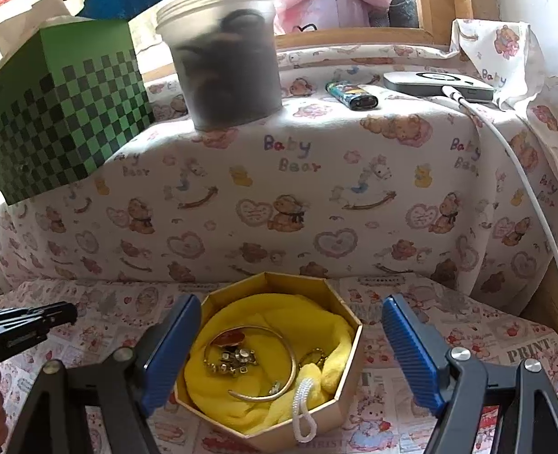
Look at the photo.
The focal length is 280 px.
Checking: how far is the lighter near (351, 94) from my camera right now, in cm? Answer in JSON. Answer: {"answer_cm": 18.1}
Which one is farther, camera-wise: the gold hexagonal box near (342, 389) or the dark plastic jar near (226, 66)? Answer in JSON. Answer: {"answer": "dark plastic jar"}
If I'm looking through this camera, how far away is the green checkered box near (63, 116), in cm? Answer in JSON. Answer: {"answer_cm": 15.0}
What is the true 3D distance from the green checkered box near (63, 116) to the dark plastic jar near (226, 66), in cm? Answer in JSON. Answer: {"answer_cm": 13.0}
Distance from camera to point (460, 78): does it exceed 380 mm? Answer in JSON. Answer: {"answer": false}
